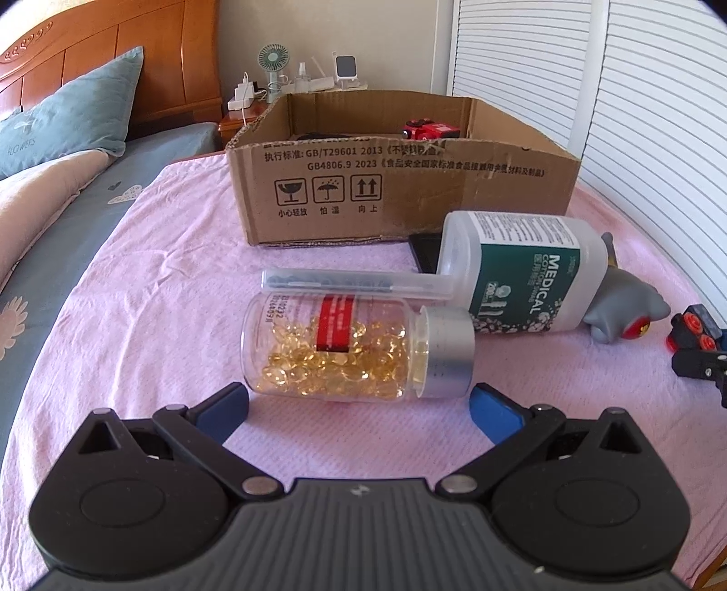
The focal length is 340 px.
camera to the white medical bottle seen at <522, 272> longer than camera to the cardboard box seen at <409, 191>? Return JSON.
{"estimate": false}
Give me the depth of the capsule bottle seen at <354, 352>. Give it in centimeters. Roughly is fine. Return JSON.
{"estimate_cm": 13}
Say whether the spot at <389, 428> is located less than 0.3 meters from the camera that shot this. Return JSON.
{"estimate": true}
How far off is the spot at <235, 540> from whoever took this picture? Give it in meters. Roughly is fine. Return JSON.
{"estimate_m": 0.04}
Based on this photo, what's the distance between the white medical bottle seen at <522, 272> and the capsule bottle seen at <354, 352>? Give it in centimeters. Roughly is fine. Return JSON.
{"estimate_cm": 9}
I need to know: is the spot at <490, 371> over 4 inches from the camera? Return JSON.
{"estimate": true}
